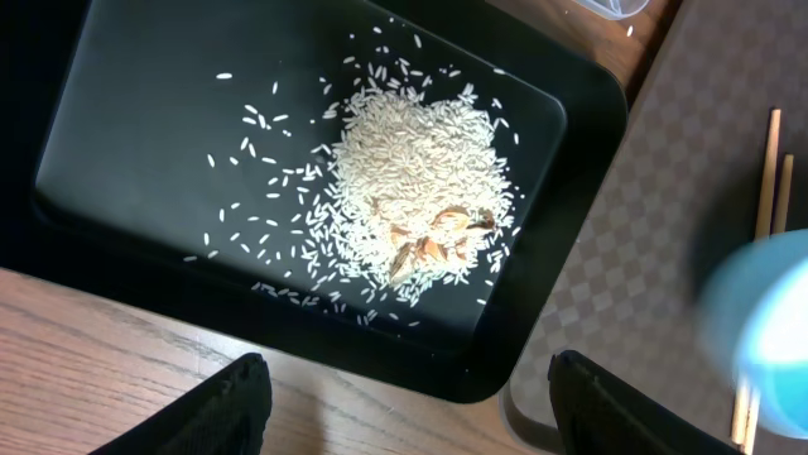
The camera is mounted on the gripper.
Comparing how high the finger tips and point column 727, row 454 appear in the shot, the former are higher.
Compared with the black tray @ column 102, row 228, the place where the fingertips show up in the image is lower.
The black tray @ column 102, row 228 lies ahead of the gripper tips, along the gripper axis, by 0.116 m.
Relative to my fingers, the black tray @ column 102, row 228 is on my left.
